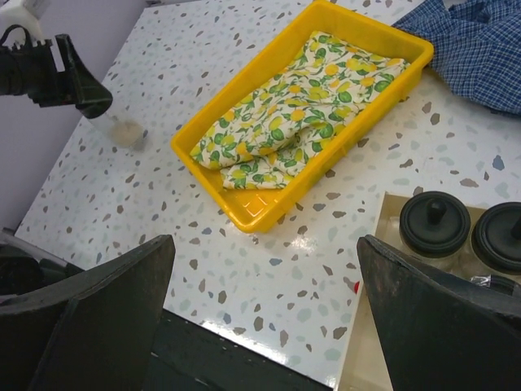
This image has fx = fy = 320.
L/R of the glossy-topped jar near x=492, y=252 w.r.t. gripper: Right
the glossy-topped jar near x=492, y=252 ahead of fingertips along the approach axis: 0.06 m
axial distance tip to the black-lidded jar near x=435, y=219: 0.09 m
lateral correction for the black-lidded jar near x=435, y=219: Right
